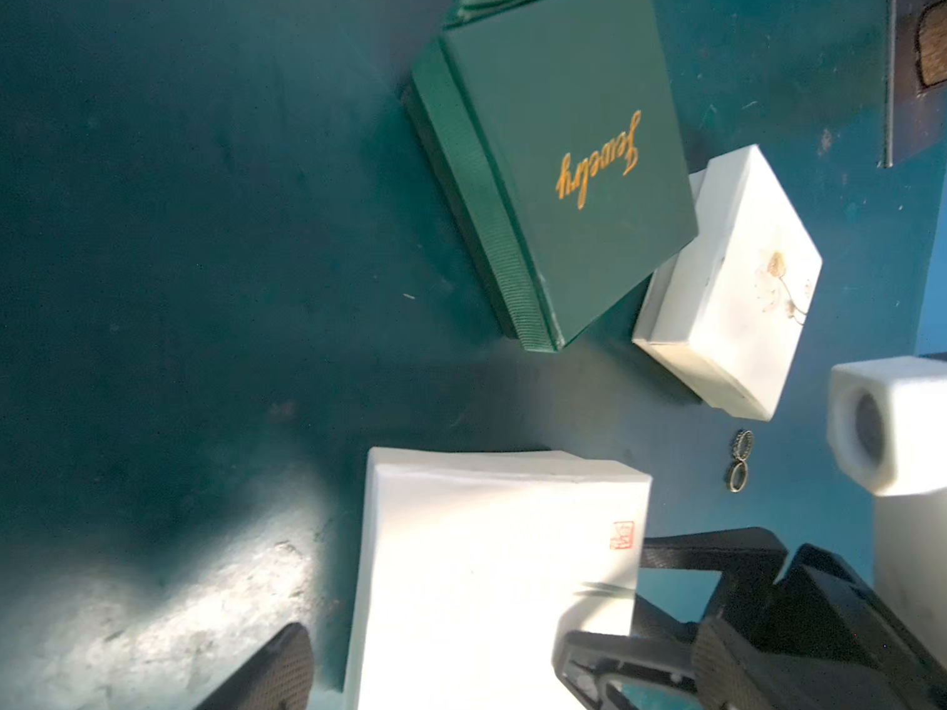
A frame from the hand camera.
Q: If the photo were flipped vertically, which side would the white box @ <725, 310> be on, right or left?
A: Right.
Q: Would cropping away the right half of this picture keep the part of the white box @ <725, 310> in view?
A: No.
